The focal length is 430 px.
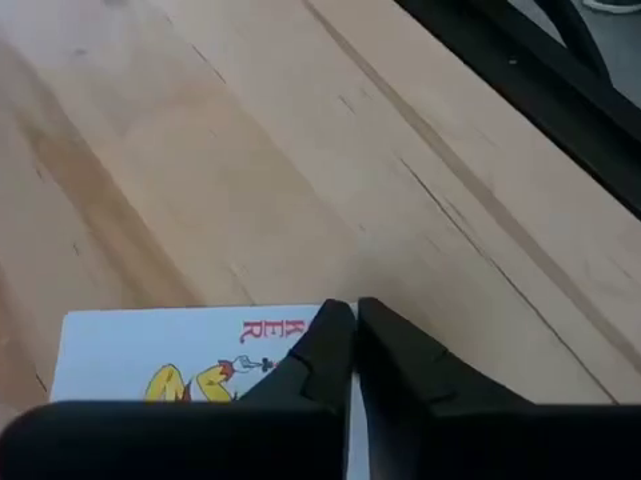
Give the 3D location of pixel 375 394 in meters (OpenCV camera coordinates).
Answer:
(0.011, 0.029, 0.082)

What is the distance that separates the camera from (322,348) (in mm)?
74

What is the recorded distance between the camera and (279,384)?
0.062 m

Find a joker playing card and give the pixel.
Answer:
(174, 350)

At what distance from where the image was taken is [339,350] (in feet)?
0.246

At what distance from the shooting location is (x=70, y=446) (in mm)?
34

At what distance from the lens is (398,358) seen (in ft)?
0.236

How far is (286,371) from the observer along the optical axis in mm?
66

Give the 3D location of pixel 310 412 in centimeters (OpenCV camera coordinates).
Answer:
(-0.1, 1.4, 3.4)

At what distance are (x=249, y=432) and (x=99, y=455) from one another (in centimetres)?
1.2

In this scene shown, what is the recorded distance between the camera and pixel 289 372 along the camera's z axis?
0.217 ft

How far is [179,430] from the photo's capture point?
0.110 feet
